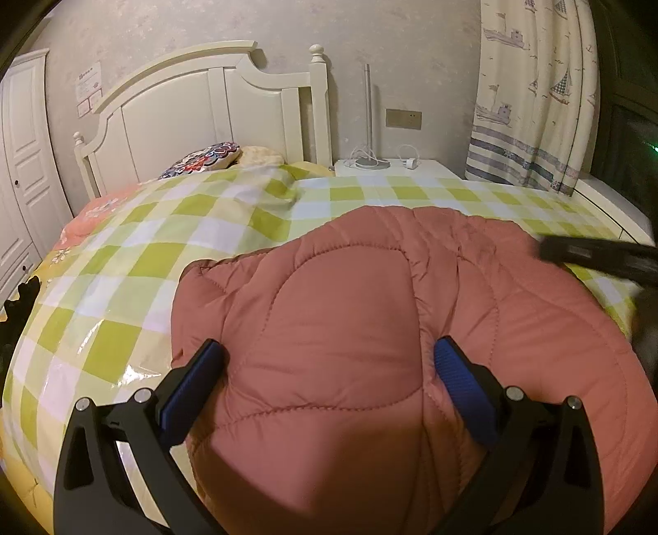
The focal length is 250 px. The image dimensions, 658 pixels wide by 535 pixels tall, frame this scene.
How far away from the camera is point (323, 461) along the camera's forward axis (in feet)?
0.218

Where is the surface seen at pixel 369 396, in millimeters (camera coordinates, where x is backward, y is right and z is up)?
(-87, 15, -47)

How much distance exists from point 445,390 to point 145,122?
1.500 m

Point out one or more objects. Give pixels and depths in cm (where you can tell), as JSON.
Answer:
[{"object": "ship-print curtain", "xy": [535, 95]}, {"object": "salmon-pink quilted garment", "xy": [349, 312]}, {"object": "white headboard", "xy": [198, 102], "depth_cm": 87.1}, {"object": "white nightstand", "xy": [395, 168], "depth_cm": 98.1}]

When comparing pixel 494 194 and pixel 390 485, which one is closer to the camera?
pixel 390 485

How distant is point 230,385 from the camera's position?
0.317ft

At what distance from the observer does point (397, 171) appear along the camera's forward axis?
3.159 feet

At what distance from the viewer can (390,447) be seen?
74mm

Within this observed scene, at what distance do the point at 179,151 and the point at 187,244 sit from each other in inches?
44.05

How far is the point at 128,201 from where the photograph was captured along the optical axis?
37.4cm

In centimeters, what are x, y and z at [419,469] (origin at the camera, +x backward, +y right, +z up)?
(-7.0, 3.5, -7.5)

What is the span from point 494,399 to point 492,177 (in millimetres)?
1064

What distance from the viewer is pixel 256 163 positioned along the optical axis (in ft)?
2.930

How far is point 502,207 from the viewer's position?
387 mm

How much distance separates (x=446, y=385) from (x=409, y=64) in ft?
4.180

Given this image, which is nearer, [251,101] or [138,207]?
[138,207]

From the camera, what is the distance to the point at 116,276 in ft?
0.692

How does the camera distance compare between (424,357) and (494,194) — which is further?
(494,194)
